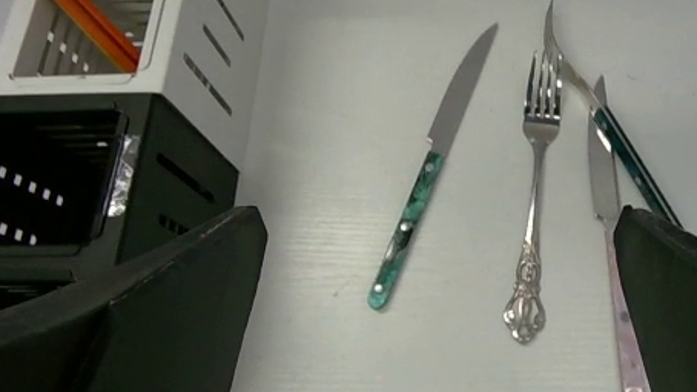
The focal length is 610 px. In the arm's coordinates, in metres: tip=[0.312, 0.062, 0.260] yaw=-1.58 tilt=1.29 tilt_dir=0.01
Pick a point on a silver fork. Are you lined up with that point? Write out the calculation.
Silver fork: at (524, 315)
Spot straight below the gripper: (467, 340)
Gap right in the image ≈ 0.037 m
Gap up in the image ≈ 0.015 m
Image right, in the arm's axes = (cos(yaw), sin(yaw)) = (cos(-1.58), sin(-1.58)) = (-0.009, -1.000)
Image up, in the arm's axes = (-sin(yaw), cos(yaw)) = (1.000, -0.009)
Move = gap right × image right + gap up × image up = 0.037 × (-0.009, -1.000) + 0.015 × (1.000, -0.009) = (0.015, -0.037) m
New position = tip + move = (0.312, 0.062) + (0.015, -0.037) = (0.327, 0.025) m
Distance to move = √(0.015² + (-0.037)²) = 0.040 m
Lined up (within 0.02 m)? 0.040 ≥ 0.02, so no
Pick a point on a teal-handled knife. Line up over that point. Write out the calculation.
Teal-handled knife: at (459, 93)
Spot straight below the gripper: (467, 340)
Gap right in the image ≈ -0.003 m
Gap up in the image ≈ 0.178 m
Image right, in the arm's axes = (cos(yaw), sin(yaw)) = (cos(-1.58), sin(-1.58)) = (-0.009, -1.000)
Image up, in the arm's axes = (-sin(yaw), cos(yaw)) = (1.000, -0.009)
Move = gap right × image right + gap up × image up = -0.003 × (-0.009, -1.000) + 0.178 × (1.000, -0.009) = (0.178, 0.001) m
New position = tip + move = (0.312, 0.062) + (0.178, 0.001) = (0.490, 0.063) m
Distance to move = √(0.178² + 0.001²) = 0.178 m
Lined up to begin with (within 0.02 m)? 0.178 ≥ 0.02, so no
